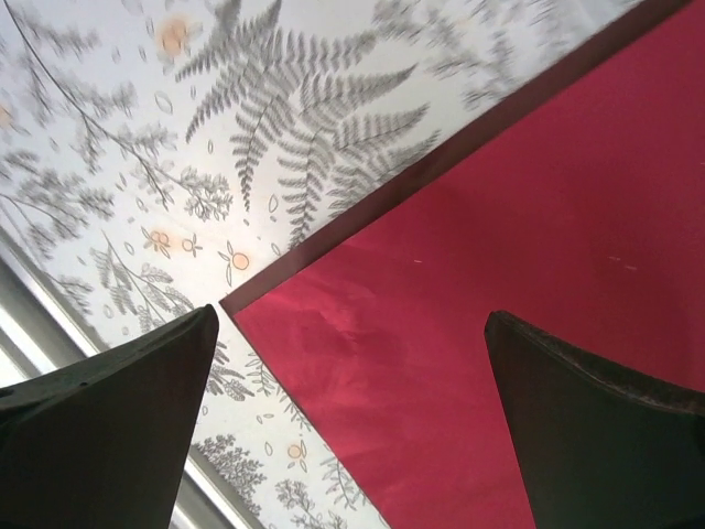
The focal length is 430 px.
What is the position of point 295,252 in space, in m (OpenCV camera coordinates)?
(-0.029, -0.005, 0.213)

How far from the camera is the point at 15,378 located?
0.237 m

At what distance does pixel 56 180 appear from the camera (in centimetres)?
21.5

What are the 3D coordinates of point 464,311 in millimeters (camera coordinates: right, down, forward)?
(53, 24, 211)

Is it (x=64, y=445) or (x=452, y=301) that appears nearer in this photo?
(x=64, y=445)

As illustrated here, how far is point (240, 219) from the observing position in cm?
21.3

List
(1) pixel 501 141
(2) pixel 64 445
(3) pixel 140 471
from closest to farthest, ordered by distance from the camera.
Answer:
(2) pixel 64 445 → (3) pixel 140 471 → (1) pixel 501 141

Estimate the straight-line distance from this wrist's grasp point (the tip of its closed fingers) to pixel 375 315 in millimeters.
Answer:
67

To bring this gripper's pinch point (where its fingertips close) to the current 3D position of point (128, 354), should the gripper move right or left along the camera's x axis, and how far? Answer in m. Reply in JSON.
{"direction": "left", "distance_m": 0.050}

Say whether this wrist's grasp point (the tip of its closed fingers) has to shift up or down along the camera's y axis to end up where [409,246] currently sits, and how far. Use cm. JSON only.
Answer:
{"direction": "up", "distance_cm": 2.7}

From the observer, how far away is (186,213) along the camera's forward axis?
214mm

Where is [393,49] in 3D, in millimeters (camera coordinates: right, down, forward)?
(18, -96, 194)

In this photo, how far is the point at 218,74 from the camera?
0.201 metres

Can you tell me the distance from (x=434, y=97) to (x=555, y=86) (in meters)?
0.054

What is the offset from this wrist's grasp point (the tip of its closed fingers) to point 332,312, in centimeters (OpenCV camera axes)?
(-0.9, 0.5, 6.6)

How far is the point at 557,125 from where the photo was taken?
0.193m

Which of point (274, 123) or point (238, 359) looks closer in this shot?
point (274, 123)

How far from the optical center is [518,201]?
19.9cm

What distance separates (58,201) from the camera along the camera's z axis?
21.7 cm

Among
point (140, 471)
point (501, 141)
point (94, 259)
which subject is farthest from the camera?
point (94, 259)

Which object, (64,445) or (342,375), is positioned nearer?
(64,445)

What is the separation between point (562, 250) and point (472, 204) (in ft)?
0.157

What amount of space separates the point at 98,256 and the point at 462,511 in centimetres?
23.5

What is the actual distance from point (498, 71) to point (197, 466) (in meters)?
0.255

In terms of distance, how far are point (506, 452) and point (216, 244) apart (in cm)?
18.3

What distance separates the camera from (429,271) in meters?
0.209

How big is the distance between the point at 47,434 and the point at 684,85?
24.8 cm
